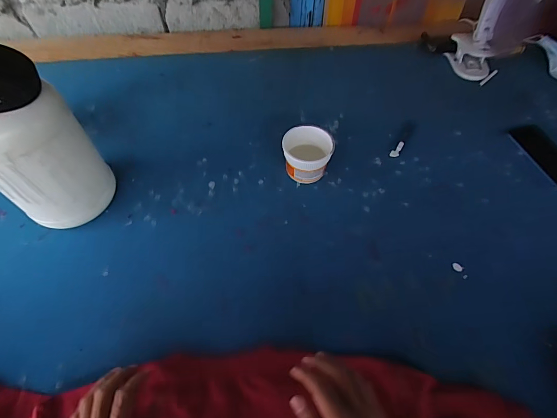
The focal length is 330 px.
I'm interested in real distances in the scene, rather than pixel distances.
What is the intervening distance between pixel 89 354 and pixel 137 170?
0.344m

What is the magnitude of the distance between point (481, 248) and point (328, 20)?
83.8 cm

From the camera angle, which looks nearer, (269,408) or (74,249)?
(269,408)

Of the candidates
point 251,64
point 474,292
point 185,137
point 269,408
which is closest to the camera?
point 269,408

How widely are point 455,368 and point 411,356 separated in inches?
2.47

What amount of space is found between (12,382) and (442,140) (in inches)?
33.75

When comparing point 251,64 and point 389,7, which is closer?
point 251,64

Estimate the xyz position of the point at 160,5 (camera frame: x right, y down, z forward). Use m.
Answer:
(-0.364, -0.630, 1.010)

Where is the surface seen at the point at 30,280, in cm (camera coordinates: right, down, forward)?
(-40.3, 11.6, 53.2)

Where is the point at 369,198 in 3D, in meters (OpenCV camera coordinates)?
(0.174, -0.021, 0.628)

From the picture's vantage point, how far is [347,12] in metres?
1.012

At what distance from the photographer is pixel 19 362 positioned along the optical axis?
18.45 inches

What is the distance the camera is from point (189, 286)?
0.534 m

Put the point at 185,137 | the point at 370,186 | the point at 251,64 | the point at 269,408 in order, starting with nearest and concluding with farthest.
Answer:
the point at 269,408 < the point at 370,186 < the point at 185,137 < the point at 251,64

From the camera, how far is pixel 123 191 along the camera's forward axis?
62.9 centimetres

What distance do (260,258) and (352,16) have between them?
868 mm

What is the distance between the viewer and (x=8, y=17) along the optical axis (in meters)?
1.006

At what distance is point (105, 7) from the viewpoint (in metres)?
1.005

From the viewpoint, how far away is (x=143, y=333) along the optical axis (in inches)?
19.33

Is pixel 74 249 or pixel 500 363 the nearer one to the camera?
pixel 500 363

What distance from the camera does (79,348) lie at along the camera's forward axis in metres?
0.476

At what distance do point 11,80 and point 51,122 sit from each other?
6.2cm

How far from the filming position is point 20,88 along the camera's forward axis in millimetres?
418
